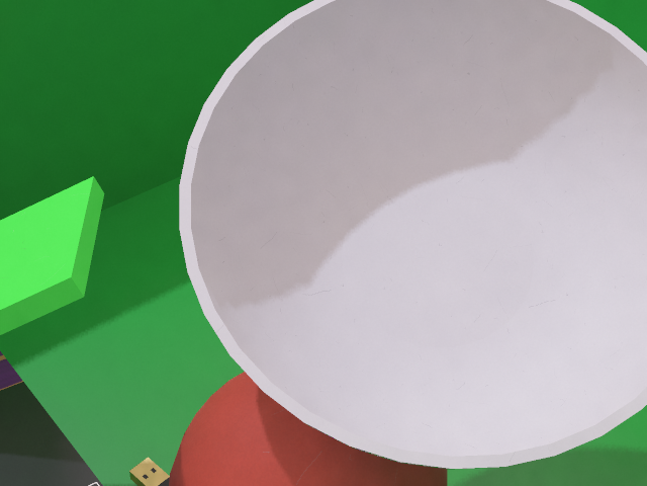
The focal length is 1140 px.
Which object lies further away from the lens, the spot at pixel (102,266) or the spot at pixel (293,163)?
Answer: spot at pixel (102,266)
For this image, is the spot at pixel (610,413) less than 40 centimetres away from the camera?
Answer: Yes
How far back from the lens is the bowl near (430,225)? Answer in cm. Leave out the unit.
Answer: 34.1
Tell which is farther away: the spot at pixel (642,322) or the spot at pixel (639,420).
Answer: spot at pixel (639,420)
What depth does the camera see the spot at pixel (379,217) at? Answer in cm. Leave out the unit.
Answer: 34.2
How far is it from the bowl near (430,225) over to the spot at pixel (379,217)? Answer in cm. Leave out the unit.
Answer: 1.5
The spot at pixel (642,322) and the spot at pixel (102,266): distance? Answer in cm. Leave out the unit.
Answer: 23.3
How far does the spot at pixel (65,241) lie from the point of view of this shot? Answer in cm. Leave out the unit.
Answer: 30.9
